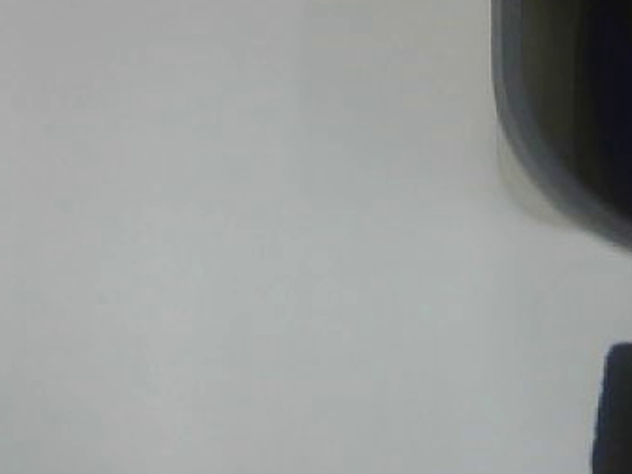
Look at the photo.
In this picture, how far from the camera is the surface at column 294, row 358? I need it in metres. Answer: Roughly 0.431 m from the viewpoint.
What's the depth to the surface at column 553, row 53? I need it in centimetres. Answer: The surface at column 553, row 53 sits about 40.5 cm away.
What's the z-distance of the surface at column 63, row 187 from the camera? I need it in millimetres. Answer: The surface at column 63, row 187 sits about 446 mm away.
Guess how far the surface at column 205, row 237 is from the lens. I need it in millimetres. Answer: Looks like 438 mm.
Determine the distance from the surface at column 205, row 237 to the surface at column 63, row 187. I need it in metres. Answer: I'd say 0.075 m.
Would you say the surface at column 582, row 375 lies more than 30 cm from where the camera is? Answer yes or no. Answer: Yes
